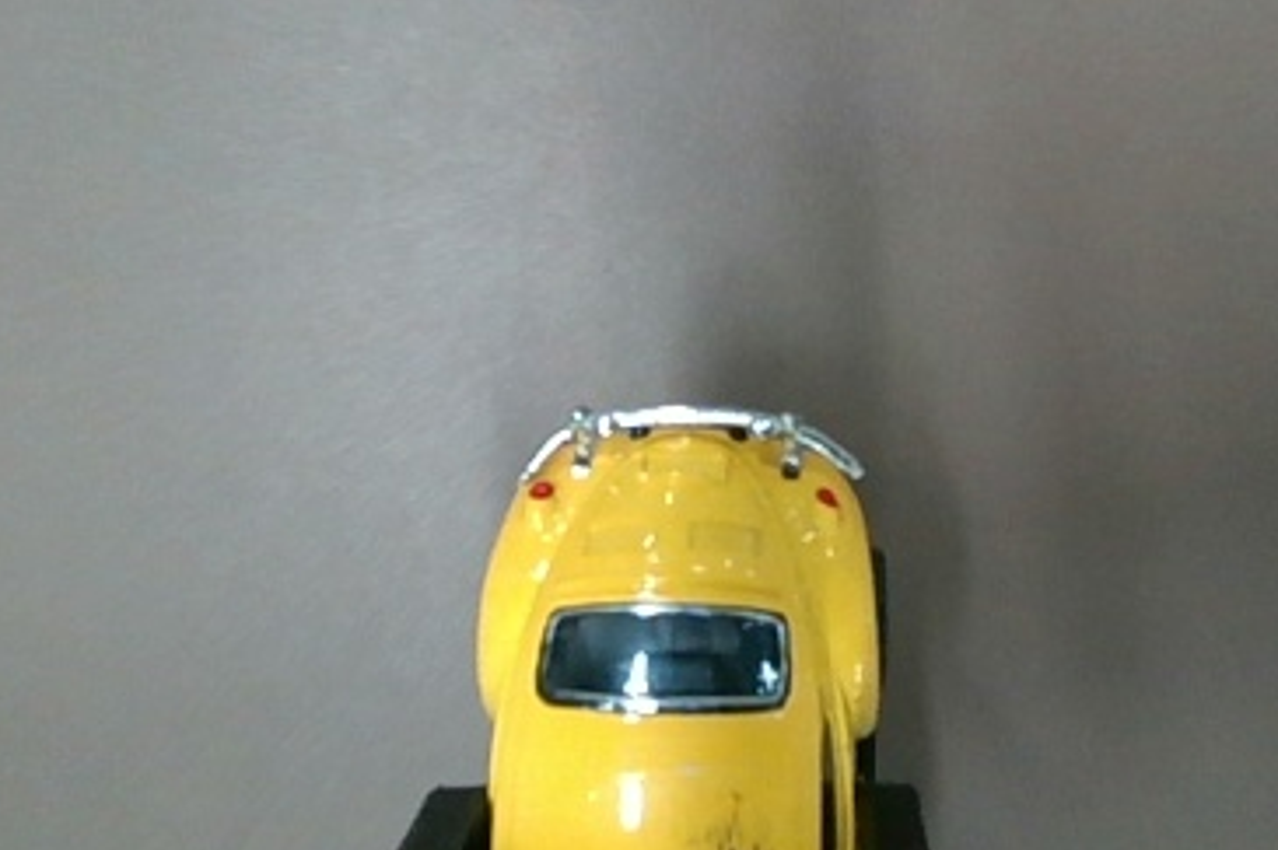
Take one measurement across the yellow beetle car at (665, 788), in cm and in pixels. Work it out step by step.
True span ≈ 3.7 cm
Opposite edges: (491, 788), (852, 788)
Span in the image = 852 − 491 = 361 px
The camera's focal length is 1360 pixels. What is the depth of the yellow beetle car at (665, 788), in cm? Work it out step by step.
Depth = focal length × true span / span in the image = 1360 × 3.7 / 361 = 13.9 cm
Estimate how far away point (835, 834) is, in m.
0.14
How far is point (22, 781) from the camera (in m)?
0.24
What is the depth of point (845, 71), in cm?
23.0
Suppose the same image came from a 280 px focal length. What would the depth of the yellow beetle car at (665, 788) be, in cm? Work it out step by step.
Depth = focal length × true span / span in the image = 280 × 3.7 / 361 = 2.9 cm
